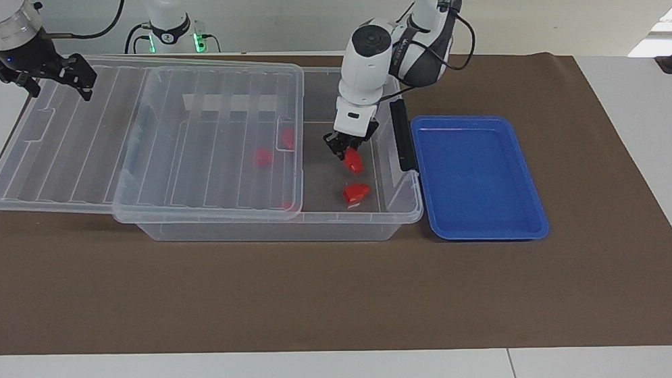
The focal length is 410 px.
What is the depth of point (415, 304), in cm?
84.0
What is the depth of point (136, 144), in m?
0.849
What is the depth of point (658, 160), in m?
1.060
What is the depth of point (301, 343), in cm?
78.9
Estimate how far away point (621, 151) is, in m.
1.071
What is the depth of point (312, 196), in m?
0.976
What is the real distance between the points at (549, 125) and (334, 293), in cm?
73.9
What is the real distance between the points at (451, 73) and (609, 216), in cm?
52.4
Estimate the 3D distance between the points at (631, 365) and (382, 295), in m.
0.477
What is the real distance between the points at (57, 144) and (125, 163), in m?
0.150
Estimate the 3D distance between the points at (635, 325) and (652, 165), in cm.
43.8
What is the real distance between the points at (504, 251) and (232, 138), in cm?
63.6
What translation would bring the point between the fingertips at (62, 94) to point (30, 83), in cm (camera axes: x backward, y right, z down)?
2.3, -4.2, -1.6
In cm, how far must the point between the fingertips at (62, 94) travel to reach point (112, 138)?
14.3
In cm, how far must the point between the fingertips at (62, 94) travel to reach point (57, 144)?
15.0
